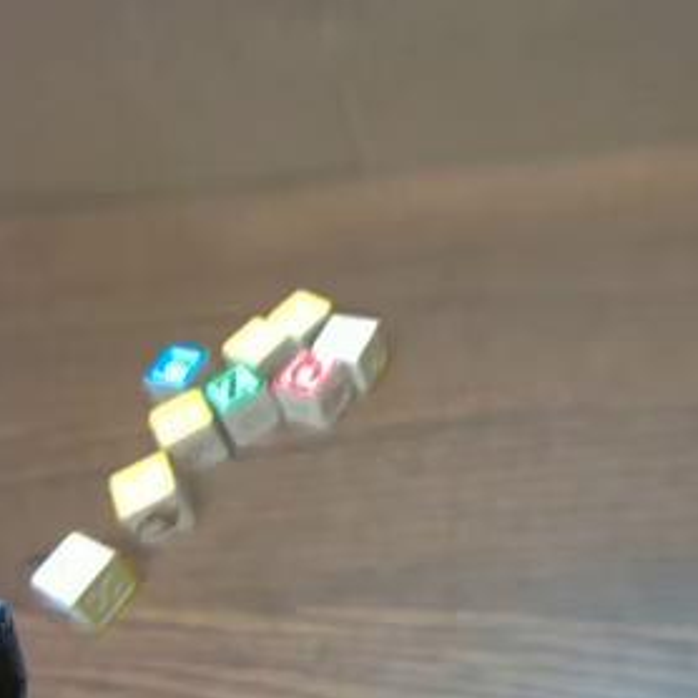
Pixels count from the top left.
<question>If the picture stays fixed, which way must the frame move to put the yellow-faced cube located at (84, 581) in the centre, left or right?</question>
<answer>left</answer>
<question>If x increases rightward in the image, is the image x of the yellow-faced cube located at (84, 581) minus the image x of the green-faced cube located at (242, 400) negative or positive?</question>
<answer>negative</answer>
